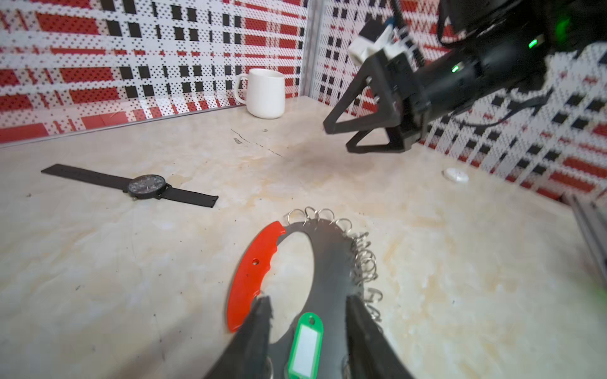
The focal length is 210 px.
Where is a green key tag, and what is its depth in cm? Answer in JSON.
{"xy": [305, 344], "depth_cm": 17.2}
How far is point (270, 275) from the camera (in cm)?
21.4
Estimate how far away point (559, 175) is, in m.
0.468
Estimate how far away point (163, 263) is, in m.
0.206
